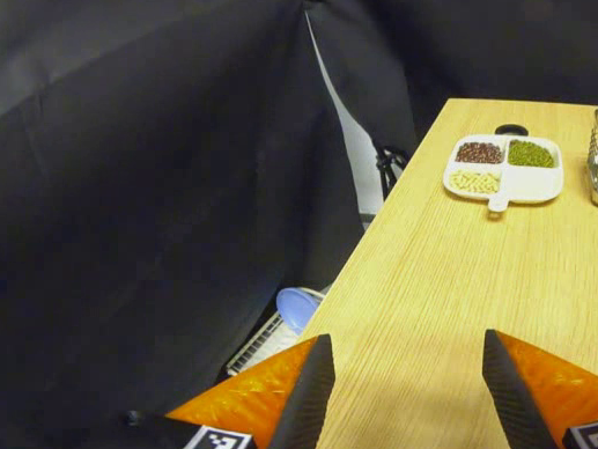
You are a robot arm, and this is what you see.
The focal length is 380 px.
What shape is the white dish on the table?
It is roughly square with rounded corners.
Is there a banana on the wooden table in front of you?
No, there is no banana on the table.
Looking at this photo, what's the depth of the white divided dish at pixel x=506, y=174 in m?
0.408m.
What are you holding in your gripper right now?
Nothing
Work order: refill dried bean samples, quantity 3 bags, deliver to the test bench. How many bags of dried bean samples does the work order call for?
The work order calls for 3 bags.
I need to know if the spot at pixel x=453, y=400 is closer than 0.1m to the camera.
No.
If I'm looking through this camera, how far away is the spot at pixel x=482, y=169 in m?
0.433m.
